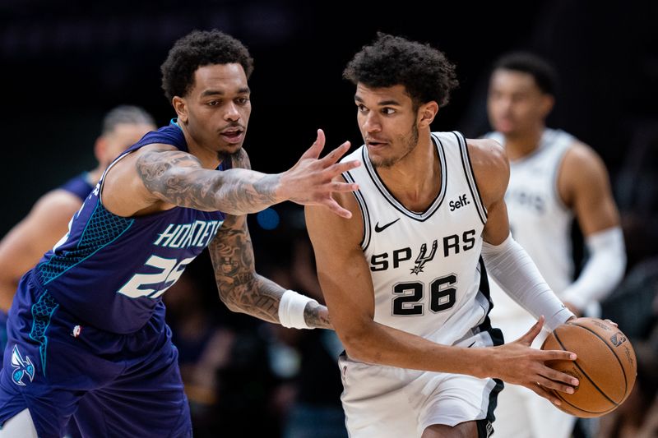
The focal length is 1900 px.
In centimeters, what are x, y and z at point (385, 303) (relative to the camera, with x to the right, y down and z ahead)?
(24, 36, 811)

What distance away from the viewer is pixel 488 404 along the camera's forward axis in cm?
793

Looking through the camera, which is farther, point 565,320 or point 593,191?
point 593,191

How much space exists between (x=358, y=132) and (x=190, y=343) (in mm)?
6166

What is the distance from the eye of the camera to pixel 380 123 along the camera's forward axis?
7586 millimetres

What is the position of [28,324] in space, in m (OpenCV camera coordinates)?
(-1.26, 0.44, 7.96)

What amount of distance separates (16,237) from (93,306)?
348 centimetres

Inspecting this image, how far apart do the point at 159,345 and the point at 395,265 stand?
49.9 inches

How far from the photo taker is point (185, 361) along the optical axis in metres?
16.0

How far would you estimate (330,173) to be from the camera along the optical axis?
6.21 m

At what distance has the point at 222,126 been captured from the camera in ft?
25.9

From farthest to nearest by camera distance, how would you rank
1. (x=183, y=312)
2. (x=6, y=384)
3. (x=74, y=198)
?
(x=183, y=312), (x=74, y=198), (x=6, y=384)

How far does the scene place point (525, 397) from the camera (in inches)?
425

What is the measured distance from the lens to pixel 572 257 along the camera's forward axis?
48.2 ft

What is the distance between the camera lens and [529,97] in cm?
1245

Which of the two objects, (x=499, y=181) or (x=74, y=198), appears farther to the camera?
(x=74, y=198)

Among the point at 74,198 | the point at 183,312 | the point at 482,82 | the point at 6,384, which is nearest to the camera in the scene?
the point at 6,384

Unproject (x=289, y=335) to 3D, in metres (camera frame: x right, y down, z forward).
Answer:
(-0.34, 1.01, 16.44)

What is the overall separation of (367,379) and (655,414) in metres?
4.75

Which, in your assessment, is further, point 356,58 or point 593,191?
point 593,191

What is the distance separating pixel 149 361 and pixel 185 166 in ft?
4.37

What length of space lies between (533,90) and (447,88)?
465 cm

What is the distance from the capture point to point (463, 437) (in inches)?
295
